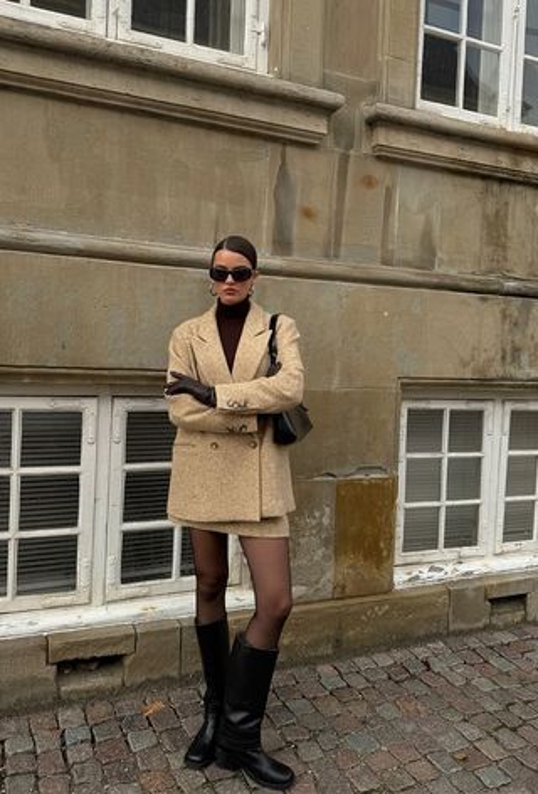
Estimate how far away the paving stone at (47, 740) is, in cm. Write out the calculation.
Opposite edges: (34, 741), (60, 741)
Actual size ≈ 11.9 cm
Size in pixels = 60 − 34 = 26 px
Focal length ≈ 760 px
Depth = focal length × actual size ÷ size in pixels = 760 × 11.9 ÷ 26 = 347.8 cm
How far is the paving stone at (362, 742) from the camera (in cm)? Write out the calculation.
Opposite edges: (346, 744), (379, 744)
Actual size ≈ 15.1 cm
Size in pixels = 379 − 346 = 33 px
Depth = focal length × actual size ÷ size in pixels = 760 × 15.1 ÷ 33 = 347.8 cm
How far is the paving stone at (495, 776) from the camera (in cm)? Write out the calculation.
Opposite edges: (484, 767), (499, 789)
Actual size ≈ 11.2 cm
Size in pixels = √((499 − 484)² + (789 − 767)²) = 27 px
Depth = focal length × actual size ÷ size in pixels = 760 × 11.2 ÷ 27 = 315.3 cm
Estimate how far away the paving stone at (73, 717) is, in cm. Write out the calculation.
Opposite edges: (58, 717), (84, 717)
Actual size ≈ 12.4 cm
Size in pixels = 84 − 58 = 26 px
Depth = focal length × actual size ÷ size in pixels = 760 × 12.4 ÷ 26 = 362.5 cm
